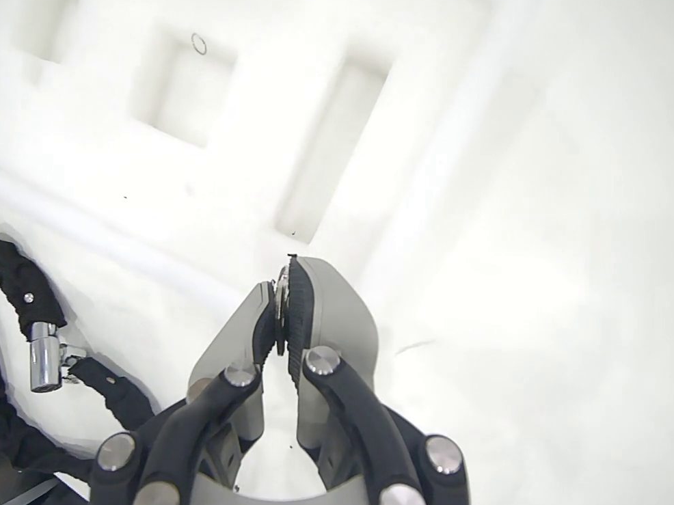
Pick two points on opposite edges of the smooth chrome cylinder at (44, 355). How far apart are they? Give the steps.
Actual span: about 4.8 cm
Opposite edges: (44, 322), (45, 391)
Apparent span = sqrt((45 - 44)^2 + (391 - 322)^2) = 69 px
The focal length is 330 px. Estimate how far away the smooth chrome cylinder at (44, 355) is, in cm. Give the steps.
Distance = focal length * actual span / apparent span = 330 * 4.8 / 69 = 23.0 cm
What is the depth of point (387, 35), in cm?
15.0
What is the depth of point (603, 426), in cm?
19.7
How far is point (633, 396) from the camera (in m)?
0.189
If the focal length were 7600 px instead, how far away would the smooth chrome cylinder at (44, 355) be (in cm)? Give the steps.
Distance = focal length * actual span / apparent span = 7600 * 4.8 / 69 = 528.7 cm
